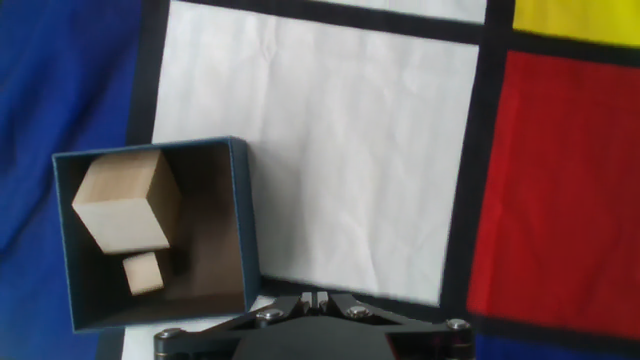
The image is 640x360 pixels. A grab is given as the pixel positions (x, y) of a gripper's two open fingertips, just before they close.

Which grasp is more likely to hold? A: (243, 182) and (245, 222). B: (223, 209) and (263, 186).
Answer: B

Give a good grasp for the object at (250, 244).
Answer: [[226, 213], [261, 192]]

